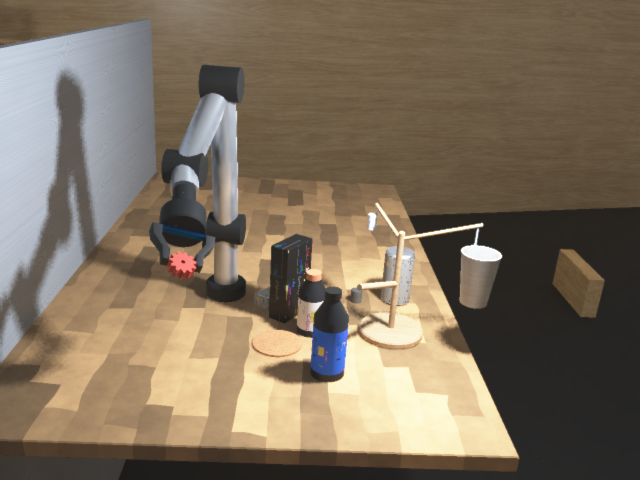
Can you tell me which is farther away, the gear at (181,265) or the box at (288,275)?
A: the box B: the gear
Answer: A
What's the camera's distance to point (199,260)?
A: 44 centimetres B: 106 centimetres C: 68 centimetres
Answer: B
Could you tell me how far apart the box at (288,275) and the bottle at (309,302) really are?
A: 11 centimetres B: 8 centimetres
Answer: B
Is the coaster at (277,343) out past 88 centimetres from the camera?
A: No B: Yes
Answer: B
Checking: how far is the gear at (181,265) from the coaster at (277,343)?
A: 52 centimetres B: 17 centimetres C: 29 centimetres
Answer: C
